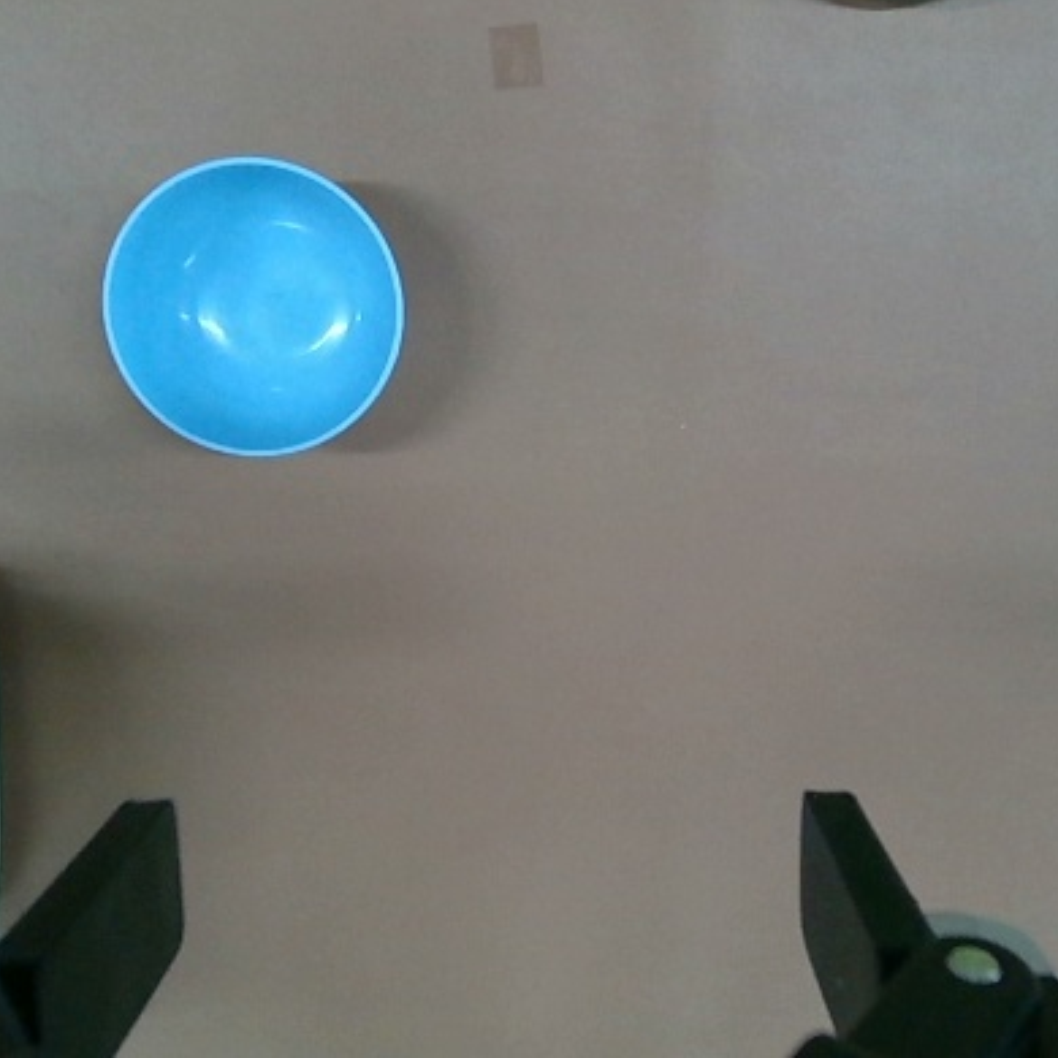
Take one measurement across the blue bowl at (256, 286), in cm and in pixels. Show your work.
True span ~ 13.5 cm
Edges: (253, 158), (253, 454)
Span in the image = 454 - 158 = 296 px
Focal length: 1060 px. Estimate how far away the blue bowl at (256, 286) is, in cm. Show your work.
Distance from the camera = focal length * true span / span in the image = 1060 * 13.5 / 296 = 48.3 cm
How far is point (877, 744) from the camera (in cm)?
57.2
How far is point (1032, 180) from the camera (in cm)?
52.8
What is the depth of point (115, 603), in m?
0.550
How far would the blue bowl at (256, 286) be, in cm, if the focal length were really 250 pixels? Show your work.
Distance from the camera = focal length * true span / span in the image = 250 * 13.5 / 296 = 11.4 cm
